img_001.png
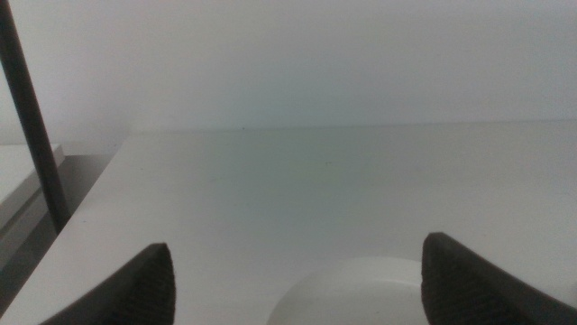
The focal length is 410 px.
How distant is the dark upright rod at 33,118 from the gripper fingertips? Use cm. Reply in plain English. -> I estimate 40.5 centimeters.
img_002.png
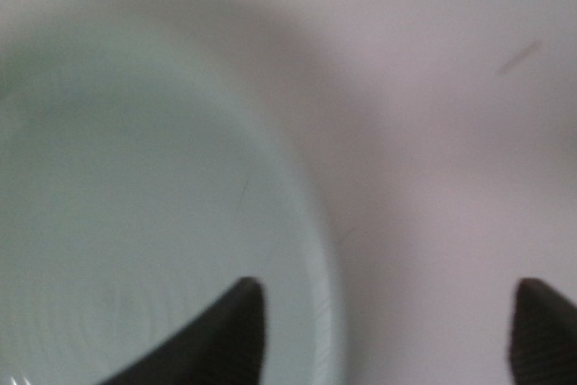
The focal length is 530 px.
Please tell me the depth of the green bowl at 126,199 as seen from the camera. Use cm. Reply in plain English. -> I'd say 20.5 centimeters.
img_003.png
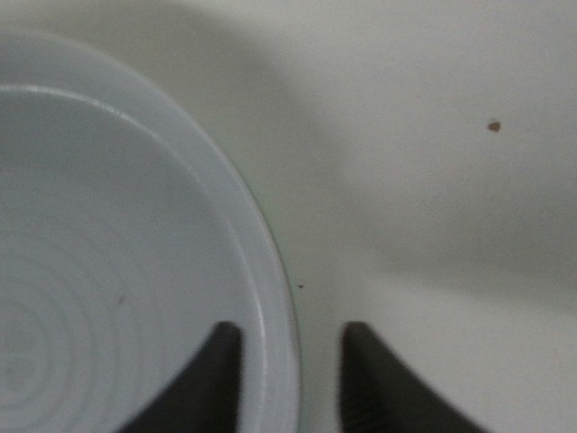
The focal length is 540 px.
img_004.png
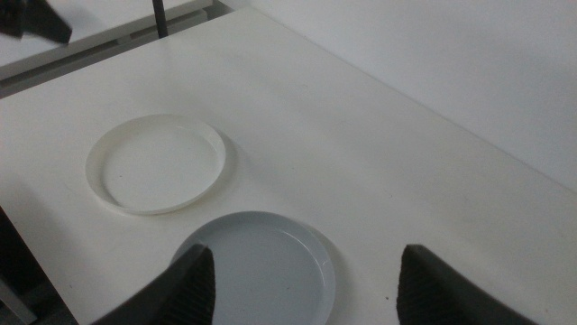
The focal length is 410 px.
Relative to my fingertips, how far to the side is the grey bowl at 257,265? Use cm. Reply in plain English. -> It comes to 4.5 centimeters to the left.
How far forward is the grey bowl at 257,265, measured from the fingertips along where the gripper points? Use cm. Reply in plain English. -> About 31.5 centimeters.
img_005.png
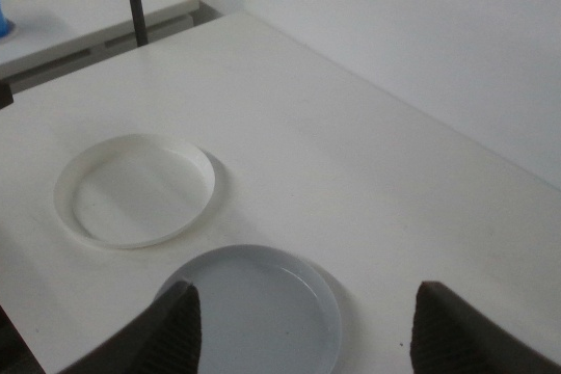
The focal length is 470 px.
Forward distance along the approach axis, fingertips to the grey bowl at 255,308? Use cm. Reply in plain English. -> 31.4 centimeters ahead.
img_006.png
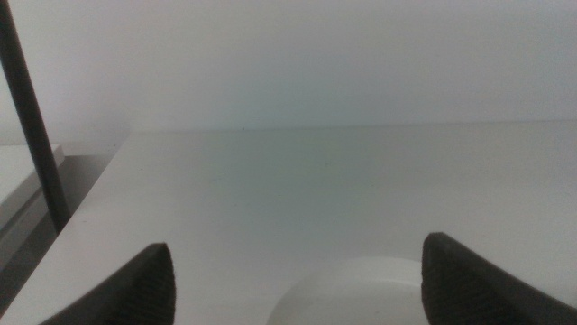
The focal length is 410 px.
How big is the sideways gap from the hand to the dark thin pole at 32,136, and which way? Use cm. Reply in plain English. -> 26.5 centimeters to the left or so.
